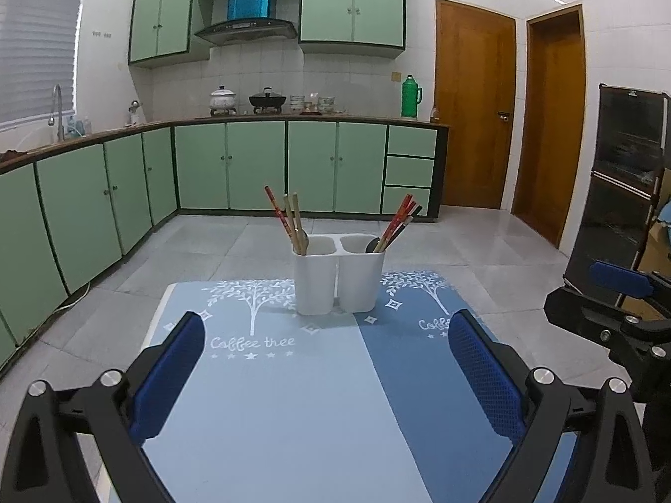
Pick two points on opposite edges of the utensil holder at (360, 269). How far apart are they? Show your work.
Real span ≈ 13.7 cm
Edges: (360, 234), (362, 311)
Span in pixels = √((362 − 360)² + (311 − 234)²) = 77 px
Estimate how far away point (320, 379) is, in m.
0.380
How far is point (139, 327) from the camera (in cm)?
109.4
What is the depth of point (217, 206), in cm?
237.2
